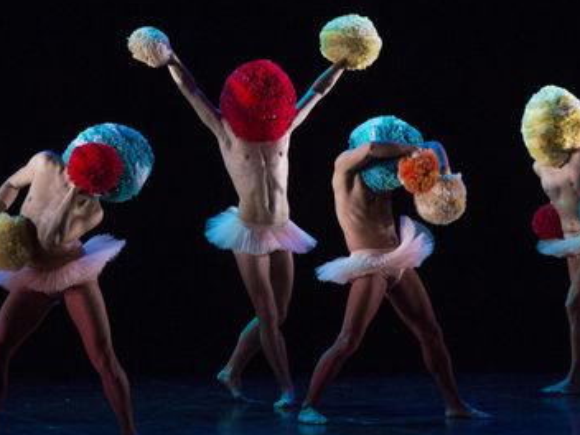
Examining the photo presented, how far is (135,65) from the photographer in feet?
65.2

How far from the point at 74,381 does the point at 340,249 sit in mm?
3204

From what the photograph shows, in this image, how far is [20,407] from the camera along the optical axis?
15460 millimetres

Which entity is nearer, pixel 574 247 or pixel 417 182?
pixel 417 182

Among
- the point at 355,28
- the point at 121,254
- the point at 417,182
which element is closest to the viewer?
the point at 417,182

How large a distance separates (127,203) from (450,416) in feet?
20.7

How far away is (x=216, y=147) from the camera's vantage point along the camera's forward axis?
20760 mm

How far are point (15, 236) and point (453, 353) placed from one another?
10.5 m

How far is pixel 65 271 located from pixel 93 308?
21 cm

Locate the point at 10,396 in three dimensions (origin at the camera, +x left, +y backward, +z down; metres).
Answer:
(1.49, -16.68, 0.95)

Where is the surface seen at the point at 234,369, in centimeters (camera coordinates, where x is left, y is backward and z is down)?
(28, -1605, 78)

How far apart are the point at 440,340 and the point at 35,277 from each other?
329 centimetres

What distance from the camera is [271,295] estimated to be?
50.2 ft

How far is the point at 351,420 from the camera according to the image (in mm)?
14161

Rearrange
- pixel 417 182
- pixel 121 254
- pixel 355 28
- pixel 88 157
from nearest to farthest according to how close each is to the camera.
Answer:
1. pixel 88 157
2. pixel 417 182
3. pixel 355 28
4. pixel 121 254

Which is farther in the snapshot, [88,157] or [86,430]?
[86,430]

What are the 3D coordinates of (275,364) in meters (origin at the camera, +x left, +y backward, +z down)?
(0.07, -15.33, 0.72)

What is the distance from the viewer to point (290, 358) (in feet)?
68.3

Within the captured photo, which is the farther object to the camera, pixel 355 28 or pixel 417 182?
pixel 355 28

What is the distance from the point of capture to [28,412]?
15006mm

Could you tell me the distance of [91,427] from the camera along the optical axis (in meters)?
13.7

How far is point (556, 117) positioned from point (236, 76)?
1956 mm

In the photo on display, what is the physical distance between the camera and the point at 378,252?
1343 cm
